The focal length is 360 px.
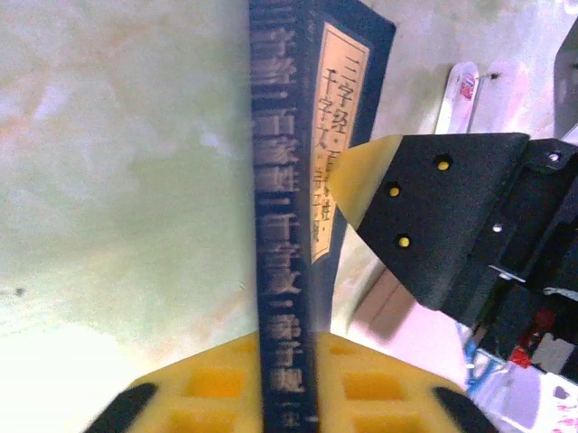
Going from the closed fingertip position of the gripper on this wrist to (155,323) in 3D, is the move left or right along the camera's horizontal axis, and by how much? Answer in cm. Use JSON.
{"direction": "left", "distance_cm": 4.9}

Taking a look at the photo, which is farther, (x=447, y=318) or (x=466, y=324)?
(x=447, y=318)

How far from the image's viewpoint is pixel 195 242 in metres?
0.131

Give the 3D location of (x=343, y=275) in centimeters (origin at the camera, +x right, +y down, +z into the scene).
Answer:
(3.0, 3.3, 19.7)

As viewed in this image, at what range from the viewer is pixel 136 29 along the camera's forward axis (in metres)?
0.102

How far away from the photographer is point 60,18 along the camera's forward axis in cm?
9.0

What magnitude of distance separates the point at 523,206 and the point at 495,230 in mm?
11

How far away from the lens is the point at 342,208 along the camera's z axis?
0.433 ft

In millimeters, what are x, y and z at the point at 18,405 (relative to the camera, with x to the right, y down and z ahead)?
(-80, 56, 104)

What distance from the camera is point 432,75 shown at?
0.213m

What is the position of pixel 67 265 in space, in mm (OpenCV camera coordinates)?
(-66, 15, 104)

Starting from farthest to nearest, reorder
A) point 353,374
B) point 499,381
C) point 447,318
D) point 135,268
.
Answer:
1. point 499,381
2. point 447,318
3. point 135,268
4. point 353,374

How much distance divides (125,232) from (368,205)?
8.1 centimetres

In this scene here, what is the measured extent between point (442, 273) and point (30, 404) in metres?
0.132

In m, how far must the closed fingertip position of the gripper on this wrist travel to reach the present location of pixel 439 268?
0.050

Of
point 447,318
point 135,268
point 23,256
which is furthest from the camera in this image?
point 447,318

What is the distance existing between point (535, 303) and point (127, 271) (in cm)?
12.7

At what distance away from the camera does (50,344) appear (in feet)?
0.348

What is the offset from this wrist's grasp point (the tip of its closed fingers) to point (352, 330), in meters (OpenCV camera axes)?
(0.037, 0.038, 0.114)

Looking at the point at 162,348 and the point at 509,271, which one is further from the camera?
the point at 162,348

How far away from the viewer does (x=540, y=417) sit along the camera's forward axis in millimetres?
560

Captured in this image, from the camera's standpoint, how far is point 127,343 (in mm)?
123

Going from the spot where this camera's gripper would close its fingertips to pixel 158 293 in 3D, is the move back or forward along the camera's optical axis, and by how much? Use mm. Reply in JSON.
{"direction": "forward", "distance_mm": 31}

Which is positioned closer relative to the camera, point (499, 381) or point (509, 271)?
point (509, 271)

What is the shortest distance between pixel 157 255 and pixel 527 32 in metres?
0.345

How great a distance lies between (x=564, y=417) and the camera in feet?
1.753

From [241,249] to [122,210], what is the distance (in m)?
0.051
